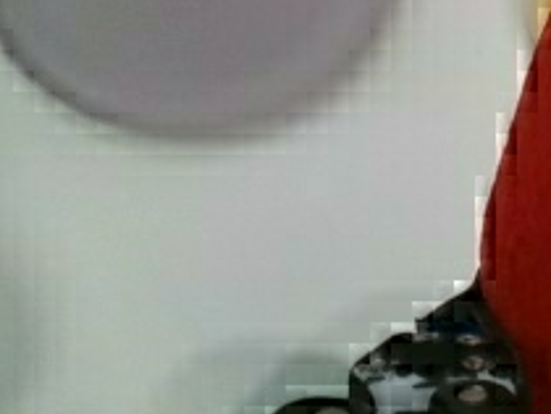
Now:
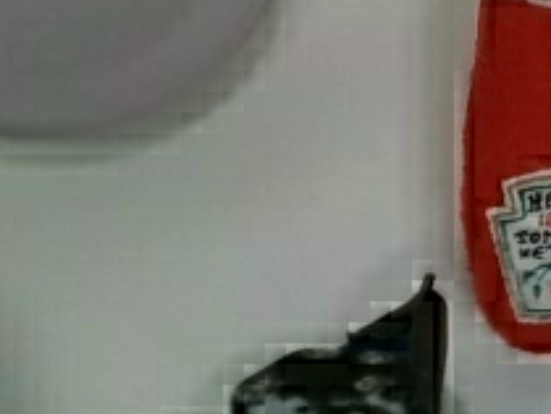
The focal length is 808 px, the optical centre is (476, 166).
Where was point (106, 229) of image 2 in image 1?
[164, 19]
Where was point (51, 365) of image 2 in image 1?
[92, 117]
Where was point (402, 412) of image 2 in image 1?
on the gripper
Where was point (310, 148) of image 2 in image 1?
out of view
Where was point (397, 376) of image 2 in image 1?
on the gripper
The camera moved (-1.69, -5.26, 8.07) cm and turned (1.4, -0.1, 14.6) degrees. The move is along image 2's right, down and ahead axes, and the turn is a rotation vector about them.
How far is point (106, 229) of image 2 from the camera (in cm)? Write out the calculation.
Match in image 1: (164, 19)
Lens distortion: small
Corrected for the turn = (164, 19) rotated by (-1.4, 0.1, -14.6) degrees = (142, 122)
Disparity in y = 122 - 229 = -107 px
Pixels from centre = 122 - 166 = -44 px
Depth = (focal length * move down - pixels from centre * move ahead) / disparity = (808 * (-5.26) - (-44) * 8.07) / (-107) = (-4250.08 - (-355.08)) / (-107) = -3895 / (-107) = 36.4 cm
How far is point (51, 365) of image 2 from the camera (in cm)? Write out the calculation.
Match in image 1: (92, 117)
Lens distortion: small
Corrected for the turn = (92, 117) rotated by (-1.4, 0.1, -14.6) degrees = (96, 235)
Disparity in y = 235 - 365 = -130 px
Pixels from centre = 235 - 166 = 69 px
Depth = (focal length * move down - pixels from centre * move ahead) / disparity = (808 * (-5.26) - 69 * 8.07) / (-130) = (-4250.08 - 556.83) / (-130) = -4806.91 / (-130) = 37.0 cm
